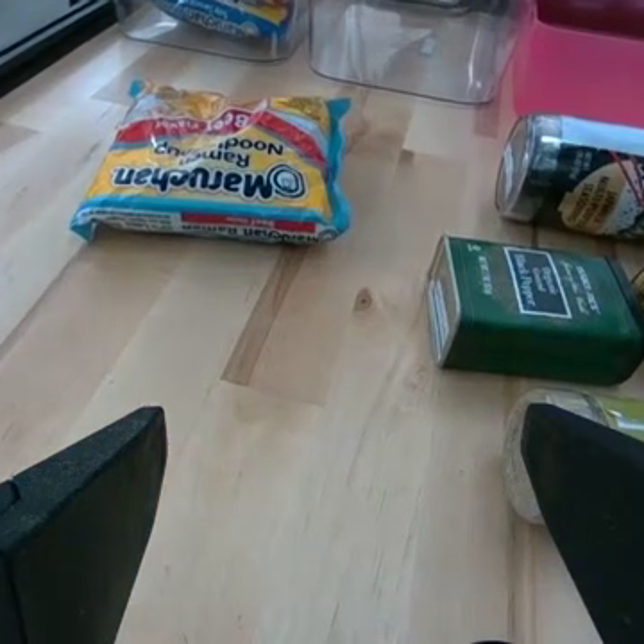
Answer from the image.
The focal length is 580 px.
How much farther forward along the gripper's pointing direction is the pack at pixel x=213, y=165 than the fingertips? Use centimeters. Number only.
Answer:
19.9
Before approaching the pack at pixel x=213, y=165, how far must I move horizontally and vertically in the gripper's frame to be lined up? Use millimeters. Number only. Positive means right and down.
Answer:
-50, -33
